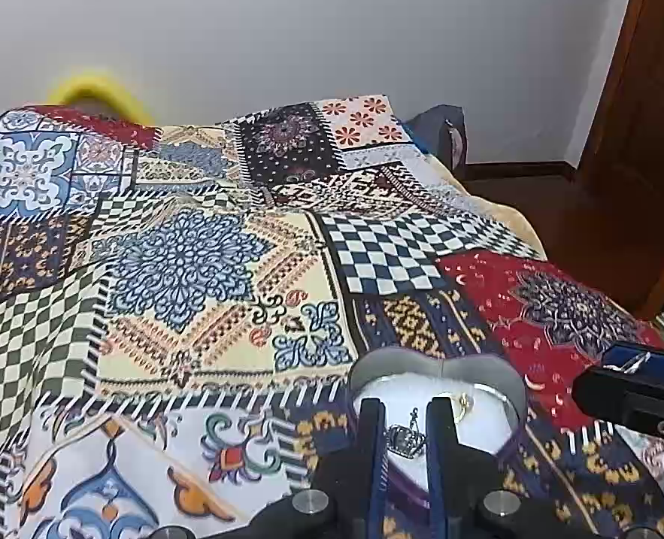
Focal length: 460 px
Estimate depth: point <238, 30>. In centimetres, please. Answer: 122.4 cm
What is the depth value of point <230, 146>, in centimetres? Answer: 73.4 cm
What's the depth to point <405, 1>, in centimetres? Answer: 132.6 cm
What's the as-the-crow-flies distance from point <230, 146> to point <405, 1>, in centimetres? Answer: 98.2 cm
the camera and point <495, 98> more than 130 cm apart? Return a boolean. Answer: true
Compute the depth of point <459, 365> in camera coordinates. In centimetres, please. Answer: 25.6 cm
